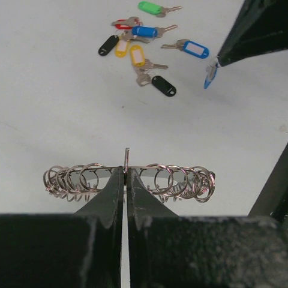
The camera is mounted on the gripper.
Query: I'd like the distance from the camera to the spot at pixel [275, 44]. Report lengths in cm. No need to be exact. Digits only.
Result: 24
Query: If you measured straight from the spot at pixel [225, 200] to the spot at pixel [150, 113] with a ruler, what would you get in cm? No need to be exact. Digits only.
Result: 18
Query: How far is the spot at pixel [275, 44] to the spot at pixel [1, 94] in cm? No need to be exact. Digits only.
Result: 42
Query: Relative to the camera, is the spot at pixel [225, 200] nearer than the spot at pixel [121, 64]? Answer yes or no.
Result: yes
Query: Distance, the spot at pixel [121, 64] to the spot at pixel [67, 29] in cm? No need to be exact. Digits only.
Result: 14
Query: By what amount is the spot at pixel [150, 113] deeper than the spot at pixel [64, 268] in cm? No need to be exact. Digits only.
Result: 36
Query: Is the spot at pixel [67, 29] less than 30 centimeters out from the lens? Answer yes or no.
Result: no
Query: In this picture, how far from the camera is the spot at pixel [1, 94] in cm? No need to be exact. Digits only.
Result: 40
